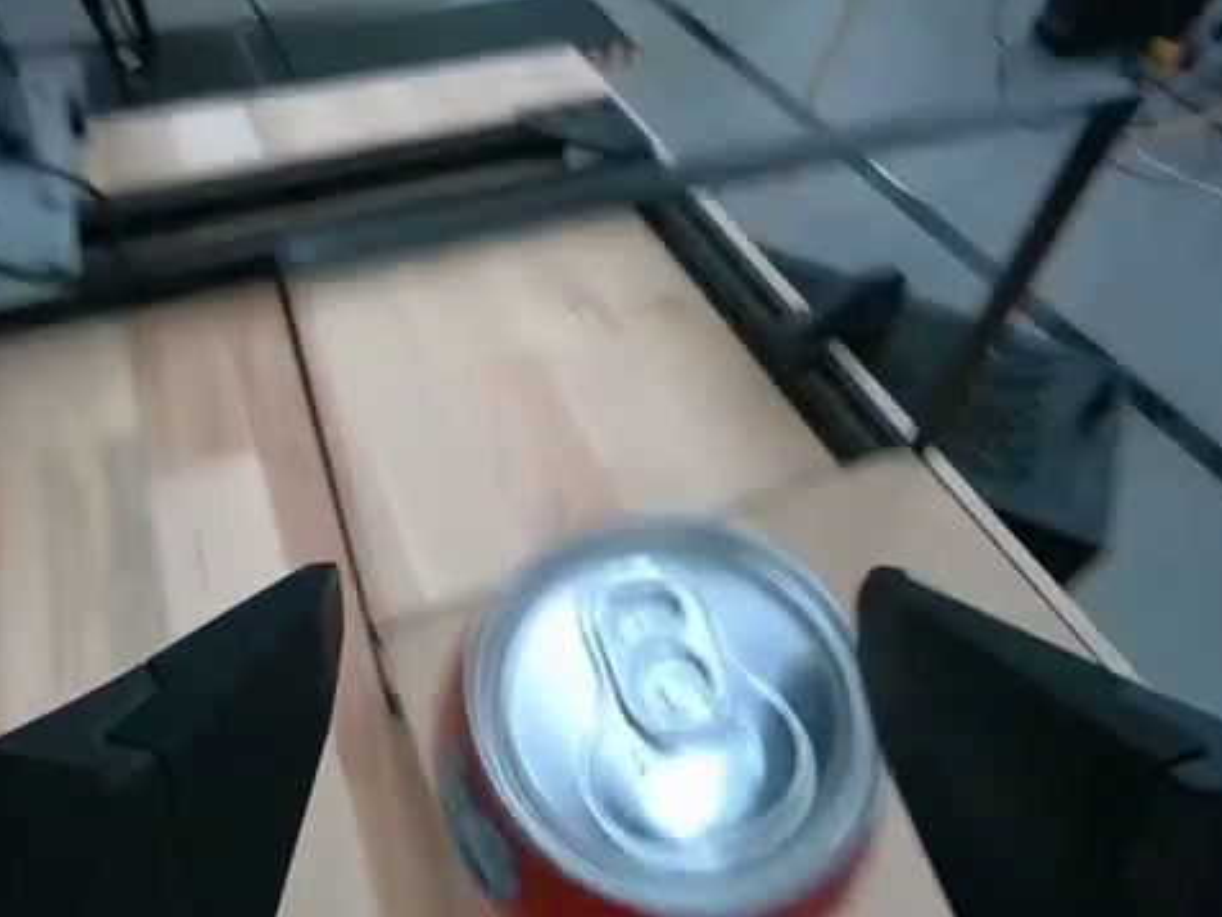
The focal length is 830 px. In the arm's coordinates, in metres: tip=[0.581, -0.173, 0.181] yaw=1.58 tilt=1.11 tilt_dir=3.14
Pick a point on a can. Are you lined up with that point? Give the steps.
Can: pixel (663, 689)
Spot straight below the gripper: (599, 669)
Error right in the image ≈ 0.009 m
Error up in the image ≈ -0.002 m
Image right, in the arm's axes = (cos(yaw), sin(yaw)) = (cos(1.58), sin(1.58)) = (-0.009, 1.000)
Image up, in the arm's axes = (-sin(yaw), cos(yaw)) = (-1.000, -0.009)
Move = error right × image right + error up × image up = 0.009 × (-0.009, 1.000) + (-0.002) × (-1.000, -0.009) = (0.002, 0.009) m
Target = tip + move = (0.581, -0.173) + (0.002, 0.009) = (0.583, -0.164) m
Length of the move = √(0.002² + 0.009²) = 0.009 m
Lined up (within 0.02 m)? 0.009 < 0.02, so yes
